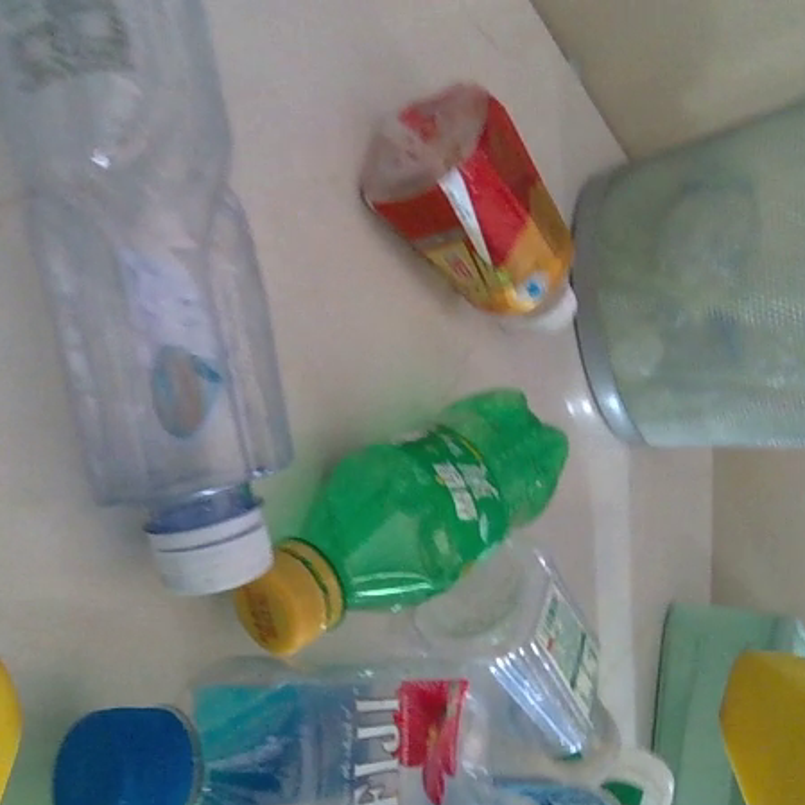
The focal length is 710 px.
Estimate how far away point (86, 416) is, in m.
0.17
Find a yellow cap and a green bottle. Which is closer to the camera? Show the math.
Yellow cap: pixel (293, 601), depth ~ 20.5 cm
Green bottle: pixel (413, 510), depth ~ 23.3 cm
Comparison: 20.5 < 23.3
Answer: yellow cap
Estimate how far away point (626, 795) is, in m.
0.40
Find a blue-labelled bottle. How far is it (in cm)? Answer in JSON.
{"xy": [332, 761], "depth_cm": 19.2}
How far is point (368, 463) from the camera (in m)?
0.24
